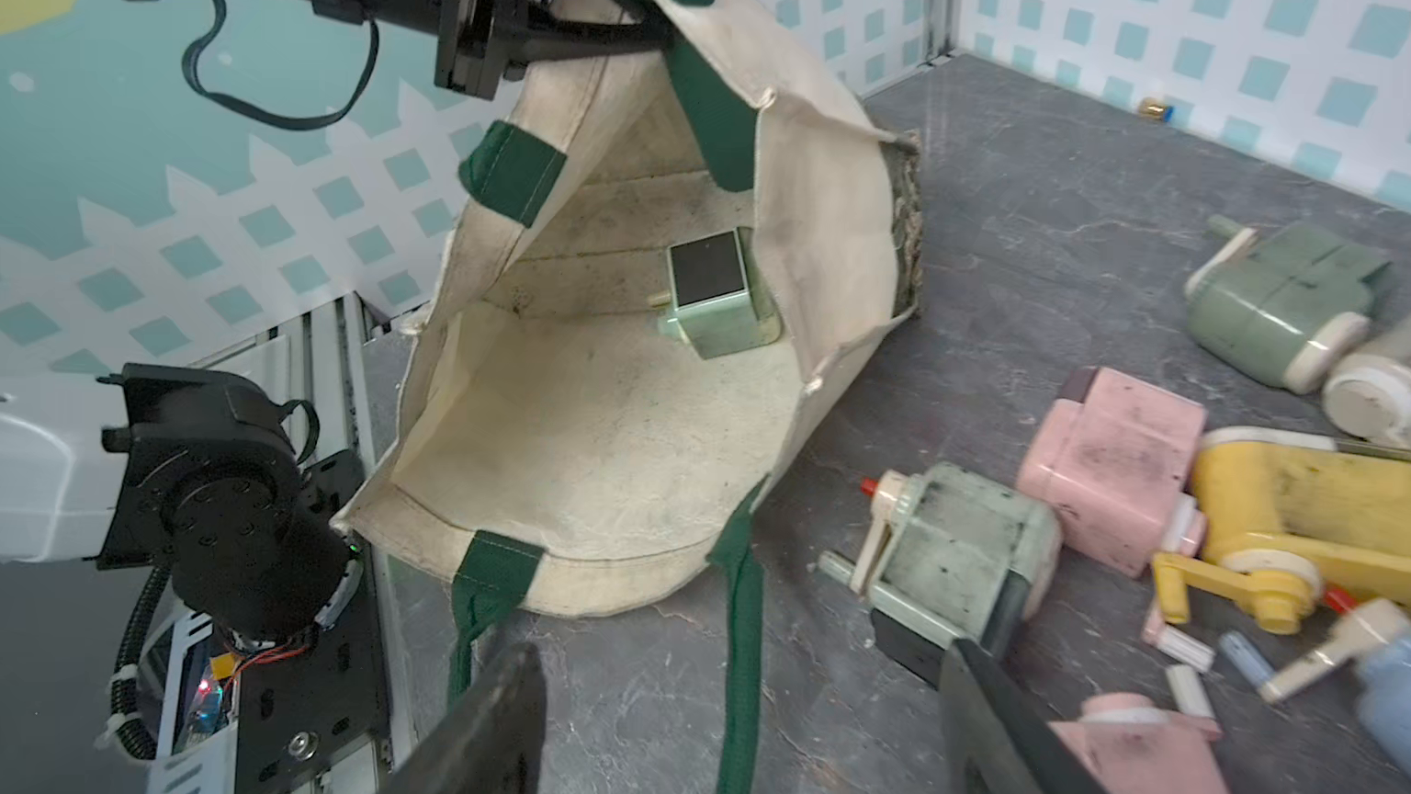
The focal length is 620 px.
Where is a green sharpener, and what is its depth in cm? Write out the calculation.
Pixel: (1284, 296)
Endpoints: (1248, 375), (1312, 225)
Span in pixels = sqrt((1312 - 1248)**2 + (375 - 225)**2) = 163 px
Physical span ~ 9.8 cm
Depth = focal length * physical span / span in pixels = 620 * 9.8 / 163 = 37.3 cm
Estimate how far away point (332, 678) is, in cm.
33.3
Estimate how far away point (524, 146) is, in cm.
28.9
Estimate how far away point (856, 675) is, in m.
0.30
